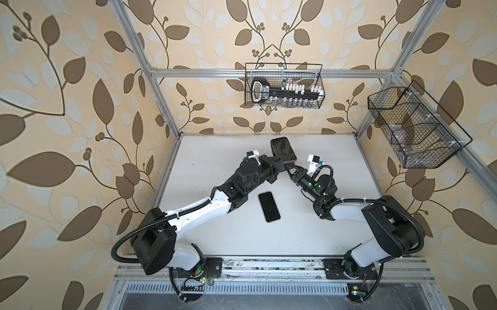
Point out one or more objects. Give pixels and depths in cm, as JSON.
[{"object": "phone in white case", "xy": [269, 208], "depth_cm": 90.1}, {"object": "black tool in basket", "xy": [261, 91], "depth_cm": 85.3}]
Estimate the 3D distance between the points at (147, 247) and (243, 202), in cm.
27.9
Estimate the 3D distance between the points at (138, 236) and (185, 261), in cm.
20.7
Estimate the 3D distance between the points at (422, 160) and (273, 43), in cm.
74.1
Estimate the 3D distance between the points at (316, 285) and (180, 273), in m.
0.520
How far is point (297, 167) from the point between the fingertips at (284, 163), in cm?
6.3
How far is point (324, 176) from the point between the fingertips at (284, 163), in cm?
19.1
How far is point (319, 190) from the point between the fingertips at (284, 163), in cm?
20.0
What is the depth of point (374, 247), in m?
0.537
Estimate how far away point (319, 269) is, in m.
0.762
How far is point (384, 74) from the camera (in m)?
0.927
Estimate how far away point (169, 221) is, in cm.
44.3
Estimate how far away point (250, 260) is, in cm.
78.3
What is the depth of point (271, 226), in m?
0.875
